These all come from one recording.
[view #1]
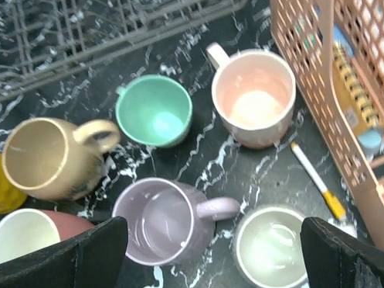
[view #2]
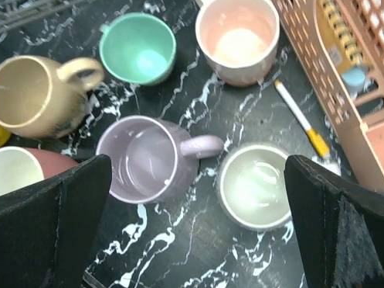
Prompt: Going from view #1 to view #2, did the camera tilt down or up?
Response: down

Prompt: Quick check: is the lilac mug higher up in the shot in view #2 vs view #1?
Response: yes

